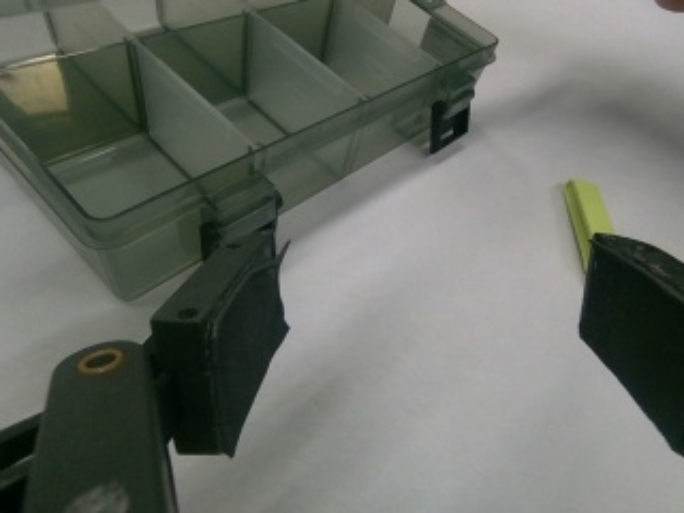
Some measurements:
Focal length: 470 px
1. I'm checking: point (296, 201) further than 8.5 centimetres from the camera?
Yes
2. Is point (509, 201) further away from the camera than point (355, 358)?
Yes
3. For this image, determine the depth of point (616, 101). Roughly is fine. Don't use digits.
Twenty-nine centimetres
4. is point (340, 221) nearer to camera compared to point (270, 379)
No
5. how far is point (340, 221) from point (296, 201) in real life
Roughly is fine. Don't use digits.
Two centimetres
